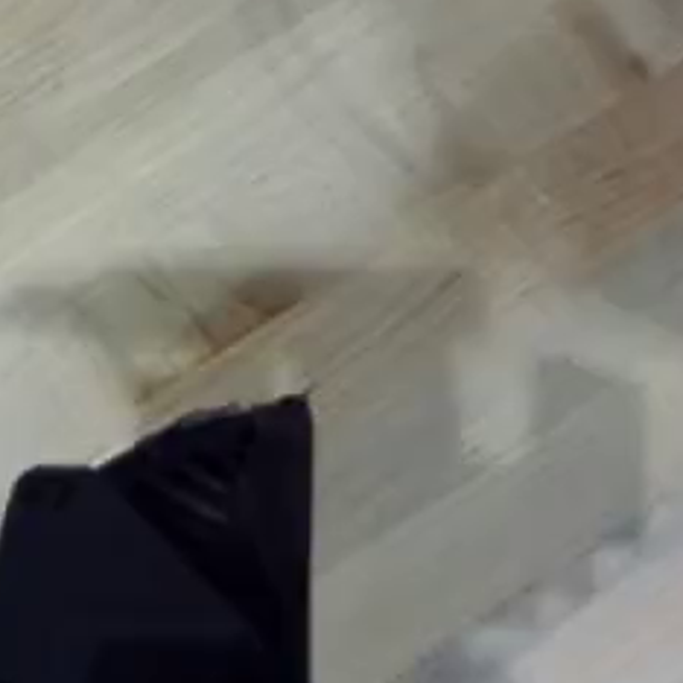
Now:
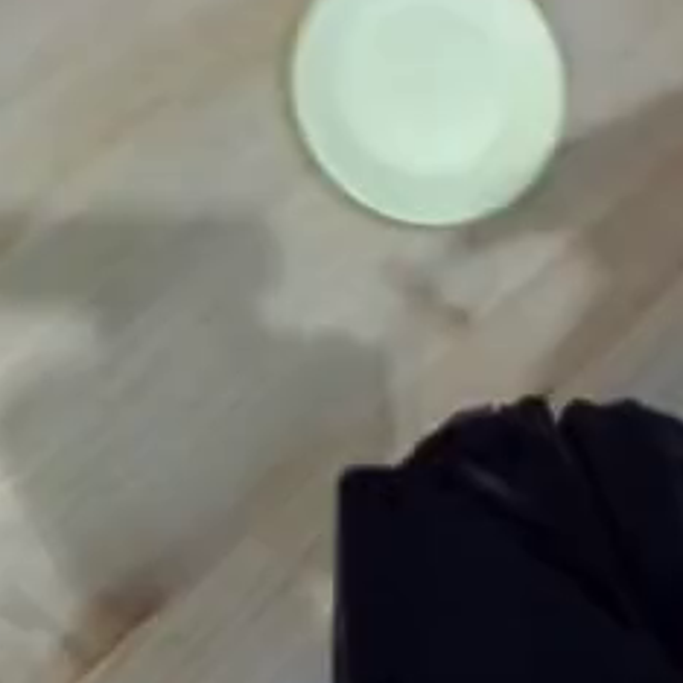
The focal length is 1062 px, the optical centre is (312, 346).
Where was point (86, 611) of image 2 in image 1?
[220, 296]
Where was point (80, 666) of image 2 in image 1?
[211, 345]
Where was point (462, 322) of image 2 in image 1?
[640, 73]
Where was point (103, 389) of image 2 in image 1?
[264, 82]
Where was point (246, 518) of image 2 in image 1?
[388, 232]
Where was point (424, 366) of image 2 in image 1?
[590, 114]
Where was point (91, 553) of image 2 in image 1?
[232, 239]
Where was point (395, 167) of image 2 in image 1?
out of view
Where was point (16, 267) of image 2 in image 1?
out of view
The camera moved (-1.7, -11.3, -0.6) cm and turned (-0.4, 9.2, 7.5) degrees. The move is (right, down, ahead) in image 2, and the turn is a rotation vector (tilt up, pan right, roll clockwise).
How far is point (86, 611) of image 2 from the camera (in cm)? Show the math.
Same point in image 1: (220, 296)
Lens distortion: small
Without the rotation = (220, 296) rotated by (0.4, -9.2, -7.5) degrees = (38, 311)
Parallax in y = 311 - 611 = -300 px
Pixels from centre = 311 - 346 = -35 px
Depth = (focal length * move down - pixels from centre * move ahead) / parallax = (1062 * (-11.3) - (-35) * (-0.6)) / (-300) = (-12000.6 - 21) / (-300) = -12021.6 / (-300) = 40.1 cm
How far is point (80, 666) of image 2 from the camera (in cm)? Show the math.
Same point in image 1: (211, 345)
Lens distortion: small
Without the rotation = (211, 345) rotated by (0.4, -9.2, -7.5) degrees = (35, 362)
Parallax in y = 362 - 666 = -304 px
Pixels from centre = 362 - 346 = 16 px
Depth = (focal length * move down - pixels from centre * move ahead) / parallax = (1062 * (-11.3) - 16 * (-0.6)) / (-304) = (-12000.6 - (-9.6)) / (-304) = -11991 / (-304) = 39.4 cm
